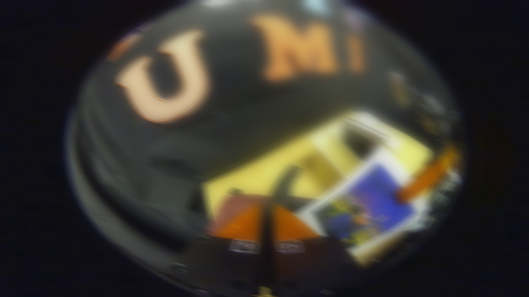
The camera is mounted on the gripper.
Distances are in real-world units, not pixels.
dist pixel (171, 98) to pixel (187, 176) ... 399 mm
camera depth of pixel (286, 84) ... 414 mm
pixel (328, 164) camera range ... 392 mm
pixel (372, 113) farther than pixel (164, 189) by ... 429 mm
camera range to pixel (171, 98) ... 288 mm
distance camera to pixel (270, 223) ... 96 mm
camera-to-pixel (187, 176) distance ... 527 mm
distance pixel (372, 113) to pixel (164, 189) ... 1618 mm
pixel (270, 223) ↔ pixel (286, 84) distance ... 472 mm
